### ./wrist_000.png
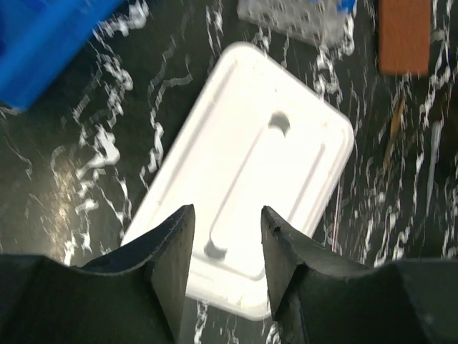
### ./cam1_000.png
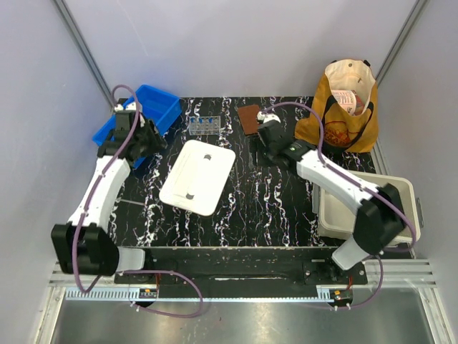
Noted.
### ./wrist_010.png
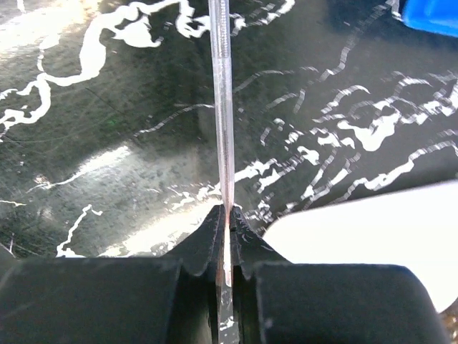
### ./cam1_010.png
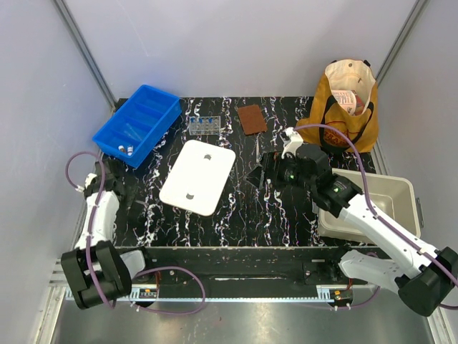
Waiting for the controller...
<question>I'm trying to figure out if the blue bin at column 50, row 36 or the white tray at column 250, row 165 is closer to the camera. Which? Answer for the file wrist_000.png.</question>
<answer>blue bin</answer>
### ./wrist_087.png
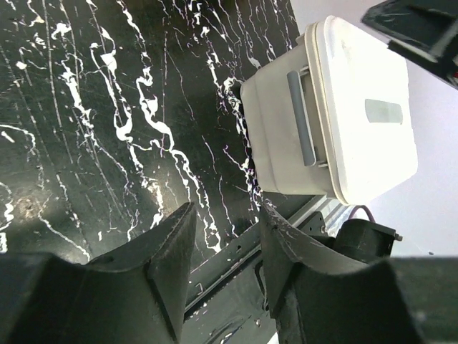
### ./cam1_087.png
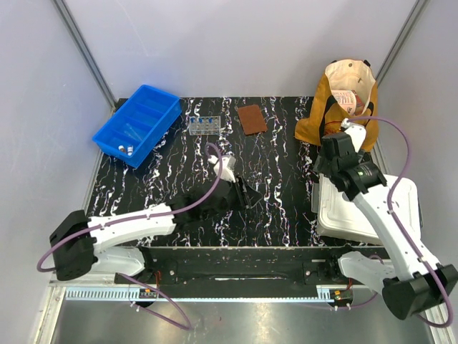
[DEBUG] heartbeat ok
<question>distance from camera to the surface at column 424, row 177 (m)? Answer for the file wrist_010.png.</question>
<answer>0.278</answer>
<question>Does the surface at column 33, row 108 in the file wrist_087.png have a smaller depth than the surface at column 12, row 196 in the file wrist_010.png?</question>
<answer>no</answer>
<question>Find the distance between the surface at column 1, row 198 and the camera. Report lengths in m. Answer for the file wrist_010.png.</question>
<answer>0.172</answer>
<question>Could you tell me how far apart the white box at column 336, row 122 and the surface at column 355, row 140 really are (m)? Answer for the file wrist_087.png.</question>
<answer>0.033</answer>
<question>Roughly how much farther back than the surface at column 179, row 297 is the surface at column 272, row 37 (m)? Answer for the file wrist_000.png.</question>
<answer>0.240</answer>
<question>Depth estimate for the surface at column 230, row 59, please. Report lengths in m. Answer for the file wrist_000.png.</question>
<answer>0.323</answer>
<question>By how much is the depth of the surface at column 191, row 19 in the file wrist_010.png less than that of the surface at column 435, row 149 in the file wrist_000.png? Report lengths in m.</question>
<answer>0.321</answer>
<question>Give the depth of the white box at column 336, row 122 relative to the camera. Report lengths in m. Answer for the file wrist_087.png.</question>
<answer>0.297</answer>
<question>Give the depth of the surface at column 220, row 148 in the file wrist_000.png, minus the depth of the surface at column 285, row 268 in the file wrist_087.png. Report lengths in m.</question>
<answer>0.249</answer>
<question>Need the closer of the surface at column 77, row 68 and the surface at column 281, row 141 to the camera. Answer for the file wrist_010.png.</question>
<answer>surface at column 77, row 68</answer>
